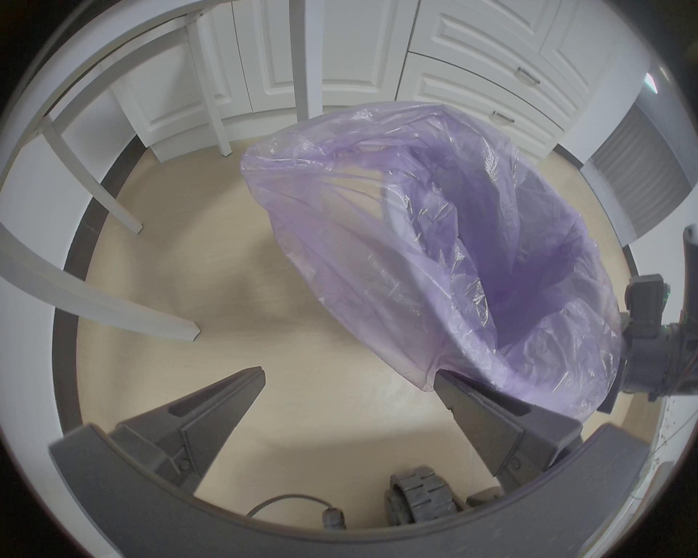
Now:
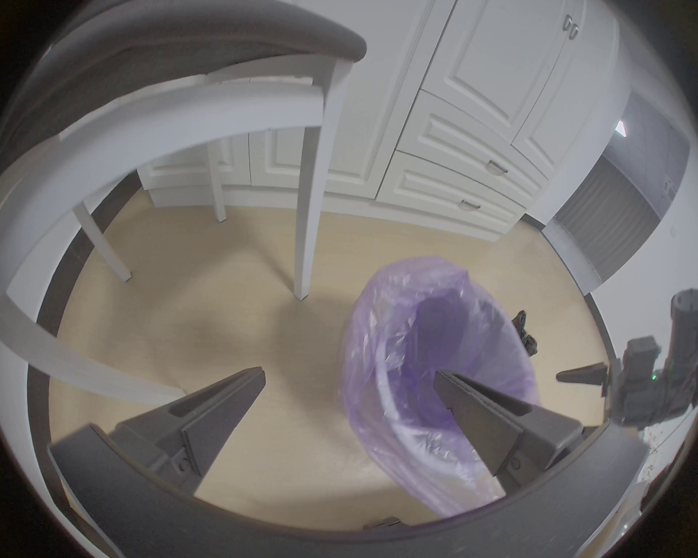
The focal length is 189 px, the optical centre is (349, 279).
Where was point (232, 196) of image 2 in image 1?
[235, 129]
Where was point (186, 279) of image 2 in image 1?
[195, 215]
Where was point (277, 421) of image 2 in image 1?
[295, 347]
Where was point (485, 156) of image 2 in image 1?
[513, 63]
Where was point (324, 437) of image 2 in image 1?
[350, 365]
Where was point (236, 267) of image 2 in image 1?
[245, 192]
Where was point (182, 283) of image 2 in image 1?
[191, 219]
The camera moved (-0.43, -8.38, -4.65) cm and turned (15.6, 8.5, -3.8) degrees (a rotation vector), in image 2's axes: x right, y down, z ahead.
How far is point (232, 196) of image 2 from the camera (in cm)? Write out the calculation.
In image 1: (235, 129)
Lens distortion: too large to triangulate
Estimated depth ≈ 51.7 cm
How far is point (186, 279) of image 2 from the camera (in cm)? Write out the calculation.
In image 1: (195, 215)
Lens distortion: too large to triangulate
Estimated depth ≈ 37.2 cm
